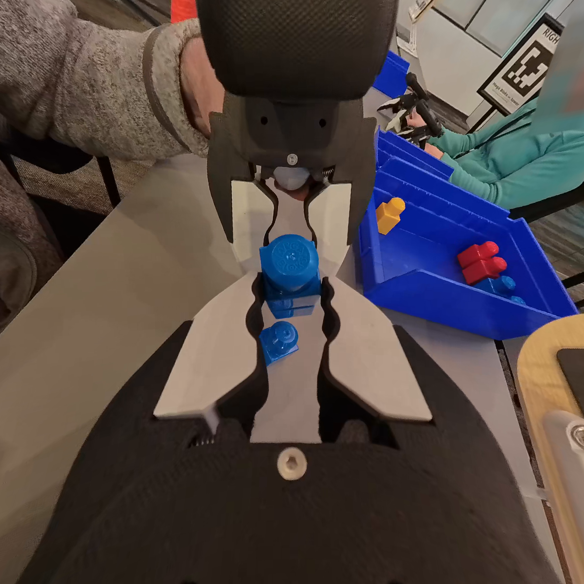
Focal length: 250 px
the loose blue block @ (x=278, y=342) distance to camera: 0.218 m
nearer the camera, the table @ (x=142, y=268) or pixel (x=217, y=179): Pixel (x=217, y=179)
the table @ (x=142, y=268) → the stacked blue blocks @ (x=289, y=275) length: 0.212 m
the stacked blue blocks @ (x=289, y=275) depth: 0.112 m
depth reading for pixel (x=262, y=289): 0.130 m
